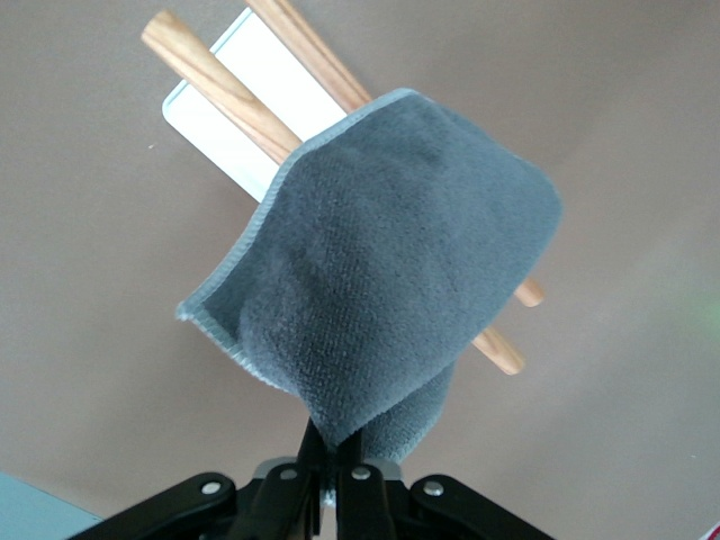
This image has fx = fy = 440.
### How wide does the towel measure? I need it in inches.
Approx. 3.4 in

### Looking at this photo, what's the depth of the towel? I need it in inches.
Approx. 5.9 in

